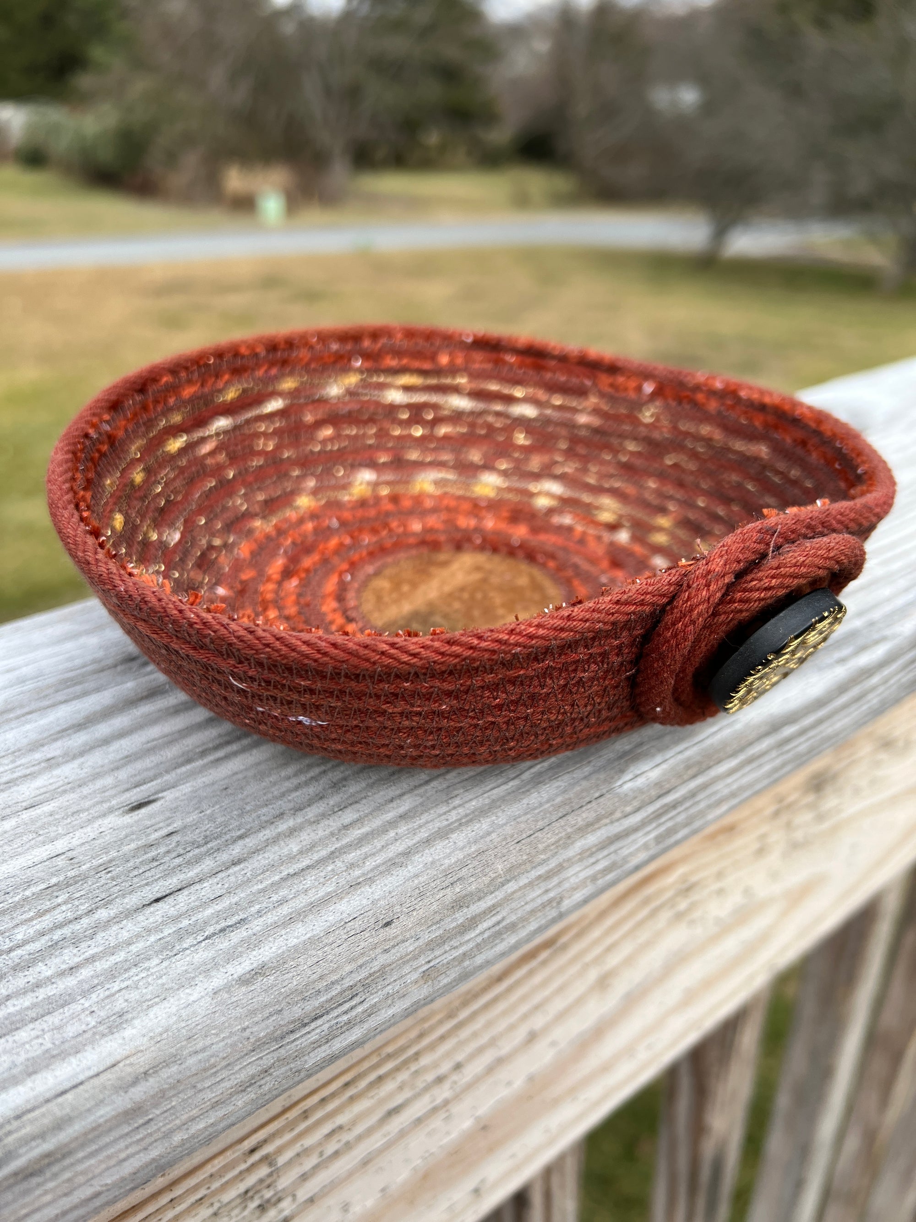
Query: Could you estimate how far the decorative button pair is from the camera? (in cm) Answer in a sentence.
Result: The z-distance from the camera to the decorative button pair is 23.1 centimetres.
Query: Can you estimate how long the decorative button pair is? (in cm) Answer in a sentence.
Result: Based on the photo, the length of the decorative button pair is estimated at 3.1 centimetres.
